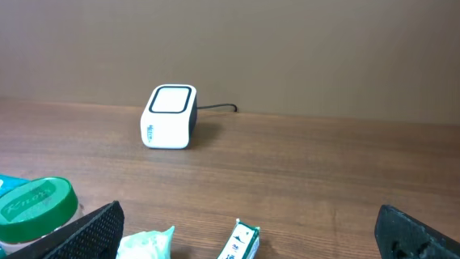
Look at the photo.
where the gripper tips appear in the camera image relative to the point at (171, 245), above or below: above
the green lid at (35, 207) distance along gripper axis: 11.2 centimeters
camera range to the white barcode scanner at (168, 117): 47.8 centimeters
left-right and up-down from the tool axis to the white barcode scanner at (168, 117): 15.1 centimeters to the left and 12.3 centimeters down
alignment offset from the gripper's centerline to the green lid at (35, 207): 19.9 centimeters to the left and 10.2 centimeters down
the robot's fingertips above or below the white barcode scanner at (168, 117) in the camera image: below
